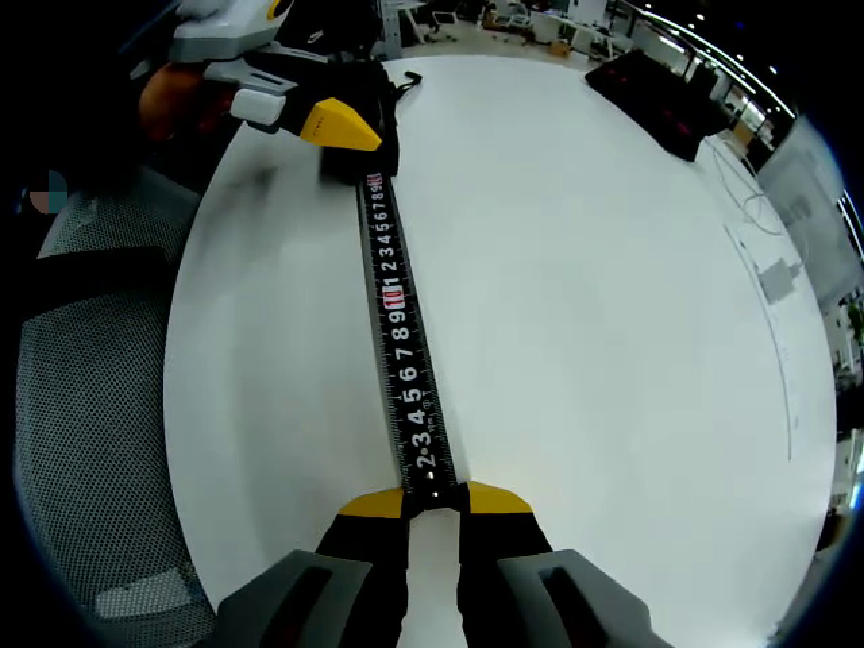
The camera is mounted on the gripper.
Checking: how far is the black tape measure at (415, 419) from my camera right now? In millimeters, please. 116
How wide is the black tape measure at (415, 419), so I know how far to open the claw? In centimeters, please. 2.2
